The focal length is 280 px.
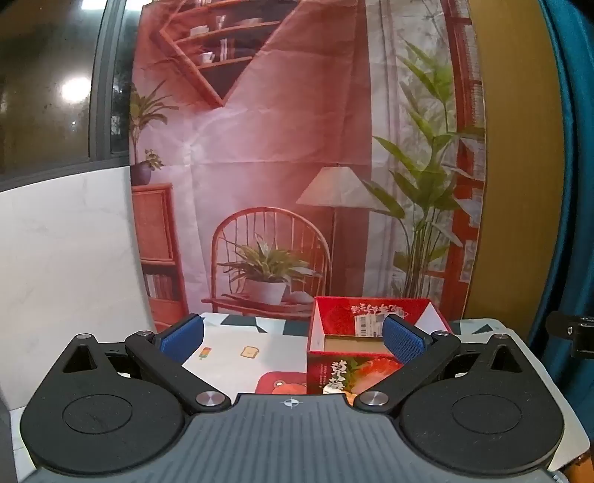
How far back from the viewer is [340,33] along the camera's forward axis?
632 millimetres

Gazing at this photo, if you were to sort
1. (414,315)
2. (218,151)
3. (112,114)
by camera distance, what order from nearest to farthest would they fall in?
(414,315)
(218,151)
(112,114)

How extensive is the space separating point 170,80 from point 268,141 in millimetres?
425

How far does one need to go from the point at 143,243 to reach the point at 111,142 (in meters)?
0.56

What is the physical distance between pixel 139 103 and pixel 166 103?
5.15 inches

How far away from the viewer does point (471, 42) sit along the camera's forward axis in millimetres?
551

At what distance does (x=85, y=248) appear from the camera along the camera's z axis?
36.29 inches

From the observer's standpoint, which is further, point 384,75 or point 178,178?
point 178,178

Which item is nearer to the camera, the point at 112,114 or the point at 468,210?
the point at 468,210

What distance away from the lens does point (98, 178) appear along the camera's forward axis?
91.6 cm

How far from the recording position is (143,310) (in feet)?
3.82

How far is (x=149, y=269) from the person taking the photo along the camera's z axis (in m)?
0.98

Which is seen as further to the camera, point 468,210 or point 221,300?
point 221,300

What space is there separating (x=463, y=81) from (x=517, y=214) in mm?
441

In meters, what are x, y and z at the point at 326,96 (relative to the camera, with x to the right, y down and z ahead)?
(0.096, -0.439, 0.709)

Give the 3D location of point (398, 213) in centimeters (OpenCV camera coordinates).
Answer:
(31.4, -10.8, 78.4)

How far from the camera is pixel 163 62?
72.2 centimetres

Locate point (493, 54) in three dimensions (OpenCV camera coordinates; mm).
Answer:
(625, -610, 526)

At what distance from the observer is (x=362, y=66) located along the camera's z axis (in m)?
0.66

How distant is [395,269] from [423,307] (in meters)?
0.22

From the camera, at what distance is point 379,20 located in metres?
0.59

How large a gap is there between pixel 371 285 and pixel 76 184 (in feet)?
3.90

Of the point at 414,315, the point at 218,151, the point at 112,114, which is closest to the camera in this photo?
the point at 414,315
